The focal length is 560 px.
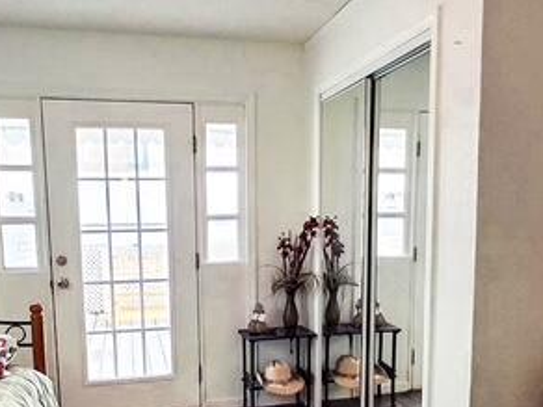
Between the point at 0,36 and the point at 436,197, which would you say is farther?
the point at 0,36

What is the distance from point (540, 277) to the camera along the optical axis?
7.01ft

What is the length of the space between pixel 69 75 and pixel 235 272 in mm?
1528

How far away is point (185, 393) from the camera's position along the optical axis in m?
3.54

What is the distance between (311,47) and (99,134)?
1408mm

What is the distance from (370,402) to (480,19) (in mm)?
1924

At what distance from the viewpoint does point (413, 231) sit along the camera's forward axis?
2875 millimetres

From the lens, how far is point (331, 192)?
11.5 feet

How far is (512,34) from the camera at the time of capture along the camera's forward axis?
6.95 ft

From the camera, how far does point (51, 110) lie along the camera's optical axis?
11.0 ft

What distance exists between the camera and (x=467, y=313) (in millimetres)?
2094

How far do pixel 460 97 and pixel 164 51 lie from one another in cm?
197

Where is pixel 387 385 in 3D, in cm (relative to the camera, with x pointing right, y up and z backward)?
(64, -101, -303)

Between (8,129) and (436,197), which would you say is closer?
(436,197)

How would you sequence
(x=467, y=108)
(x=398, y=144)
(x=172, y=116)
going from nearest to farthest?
(x=467, y=108) → (x=398, y=144) → (x=172, y=116)

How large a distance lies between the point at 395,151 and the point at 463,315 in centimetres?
109

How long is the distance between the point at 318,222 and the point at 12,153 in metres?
1.86

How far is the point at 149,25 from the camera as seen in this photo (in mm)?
3359

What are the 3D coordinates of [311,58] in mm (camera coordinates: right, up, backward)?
(239, 867, -3706)

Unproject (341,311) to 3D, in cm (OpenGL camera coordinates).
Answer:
(42, -66, -339)

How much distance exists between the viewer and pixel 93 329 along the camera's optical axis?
339 centimetres

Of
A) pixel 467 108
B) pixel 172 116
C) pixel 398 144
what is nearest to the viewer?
pixel 467 108
